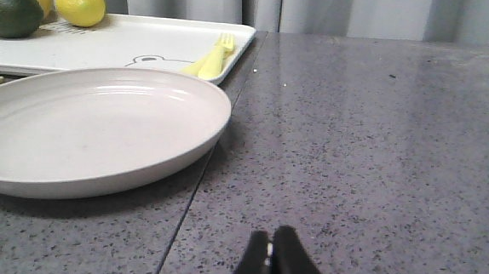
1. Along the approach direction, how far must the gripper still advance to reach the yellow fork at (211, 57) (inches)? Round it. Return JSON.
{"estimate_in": 15}
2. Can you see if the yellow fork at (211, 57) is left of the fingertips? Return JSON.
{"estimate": true}
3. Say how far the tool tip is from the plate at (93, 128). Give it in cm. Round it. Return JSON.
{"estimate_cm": 26}
